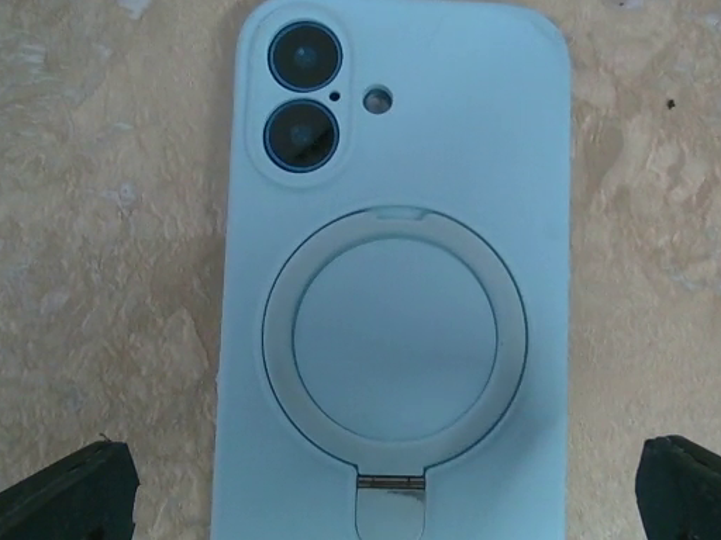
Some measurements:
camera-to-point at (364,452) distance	115 mm.
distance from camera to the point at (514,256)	119 mm.
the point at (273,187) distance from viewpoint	119 mm.
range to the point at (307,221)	119 mm.
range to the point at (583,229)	130 mm.
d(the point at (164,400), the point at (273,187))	56 mm.
